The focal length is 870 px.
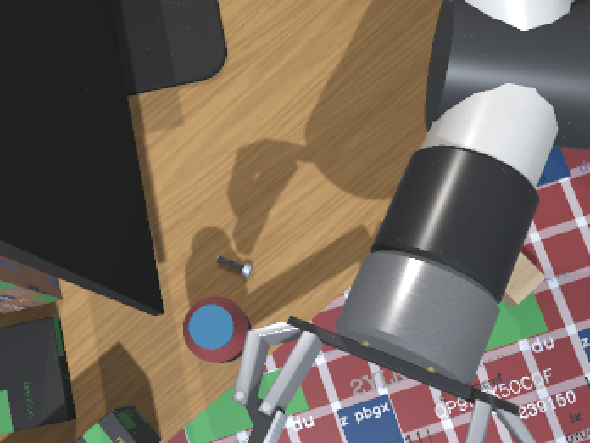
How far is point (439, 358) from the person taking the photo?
41.3cm

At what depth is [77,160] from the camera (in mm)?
397

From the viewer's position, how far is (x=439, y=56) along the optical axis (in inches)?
19.28

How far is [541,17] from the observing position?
17.87 inches

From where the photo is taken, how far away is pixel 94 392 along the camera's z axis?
68.6cm

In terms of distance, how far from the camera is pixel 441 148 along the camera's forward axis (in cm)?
44.9

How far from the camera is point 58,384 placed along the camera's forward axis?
0.661 metres

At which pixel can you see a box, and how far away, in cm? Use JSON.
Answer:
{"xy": [21, 377], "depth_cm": 66.2}

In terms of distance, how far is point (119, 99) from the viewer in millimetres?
594
